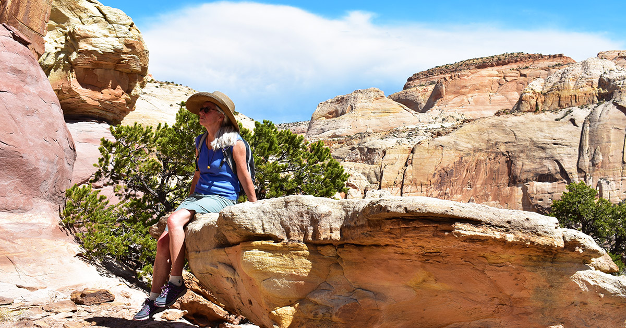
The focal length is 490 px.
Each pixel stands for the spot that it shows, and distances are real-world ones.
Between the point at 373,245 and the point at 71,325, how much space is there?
9.93ft

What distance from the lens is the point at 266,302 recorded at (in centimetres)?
396

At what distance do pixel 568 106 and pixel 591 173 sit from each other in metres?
11.9

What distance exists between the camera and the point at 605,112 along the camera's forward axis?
115 feet

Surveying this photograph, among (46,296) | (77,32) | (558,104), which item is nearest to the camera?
(46,296)

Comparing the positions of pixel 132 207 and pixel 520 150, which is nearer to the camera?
pixel 132 207

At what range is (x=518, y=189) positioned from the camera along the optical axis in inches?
1359

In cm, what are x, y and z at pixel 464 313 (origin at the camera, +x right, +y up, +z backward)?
(121, -119, -391)

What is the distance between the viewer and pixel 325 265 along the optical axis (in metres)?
3.97

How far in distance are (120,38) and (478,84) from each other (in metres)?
70.0

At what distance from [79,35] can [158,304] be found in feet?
38.9

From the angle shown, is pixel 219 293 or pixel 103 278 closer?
pixel 219 293

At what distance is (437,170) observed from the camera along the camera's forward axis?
37094mm

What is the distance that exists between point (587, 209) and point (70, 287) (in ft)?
70.6

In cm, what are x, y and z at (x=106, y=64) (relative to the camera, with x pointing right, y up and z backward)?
(-597, 288, -1415)

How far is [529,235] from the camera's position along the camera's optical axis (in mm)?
3400

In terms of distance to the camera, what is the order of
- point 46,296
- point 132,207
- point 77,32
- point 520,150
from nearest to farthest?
point 46,296, point 132,207, point 77,32, point 520,150

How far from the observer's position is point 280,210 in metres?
4.07

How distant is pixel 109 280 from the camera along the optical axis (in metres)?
7.24

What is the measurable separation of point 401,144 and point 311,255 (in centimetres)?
3749

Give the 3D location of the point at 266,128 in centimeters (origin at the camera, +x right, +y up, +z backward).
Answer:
(-108, 82, -1144)

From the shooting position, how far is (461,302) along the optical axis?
386 cm

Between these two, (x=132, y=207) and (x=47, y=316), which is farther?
(x=132, y=207)
